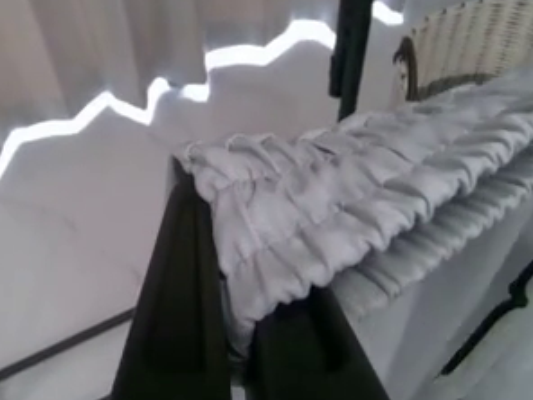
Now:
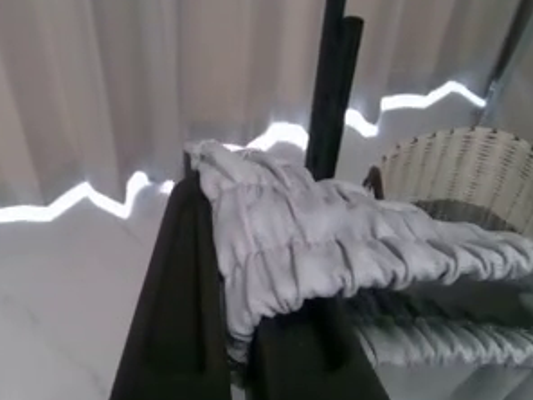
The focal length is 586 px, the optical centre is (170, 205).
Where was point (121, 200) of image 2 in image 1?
[143, 107]
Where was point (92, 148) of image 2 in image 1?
[111, 56]
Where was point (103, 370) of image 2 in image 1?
[143, 267]
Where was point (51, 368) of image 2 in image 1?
[93, 269]
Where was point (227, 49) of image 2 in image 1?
out of view
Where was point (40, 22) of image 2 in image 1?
out of view
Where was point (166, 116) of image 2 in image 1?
[184, 17]
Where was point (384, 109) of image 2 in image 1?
out of view
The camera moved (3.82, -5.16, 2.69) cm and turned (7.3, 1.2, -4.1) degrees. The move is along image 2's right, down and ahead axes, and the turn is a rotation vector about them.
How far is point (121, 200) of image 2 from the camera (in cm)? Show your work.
Match in image 1: (143, 107)
Lens distortion: small
With the camera's turn undone = (143, 107) rotated by (-7.3, -1.2, 4.1) degrees = (135, 180)
Shift in y = 180 - 200 = -20 px
Pixels from centre = 180 - 205 = -25 px
Depth = (focal length * move down - pixels from centre * move ahead) / shift = (586 * (-5.16) - (-25) * 2.69) / (-20) = (-3023.76 - (-67.25)) / (-20) = -2956.51 / (-20) = 147.8 cm
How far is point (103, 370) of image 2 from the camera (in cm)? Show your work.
Match in image 1: (143, 267)
Lens distortion: small
With the camera's turn undone = (143, 267) rotated by (-7.3, -1.2, 4.1) degrees = (123, 341)
Shift in y = 341 - 370 = -29 px
Pixels from centre = 341 - 205 = 136 px
Depth = (focal length * move down - pixels from centre * move ahead) / shift = (586 * (-5.16) - 136 * 2.69) / (-29) = (-3023.76 - 365.84) / (-29) = -3389.6 / (-29) = 116.9 cm
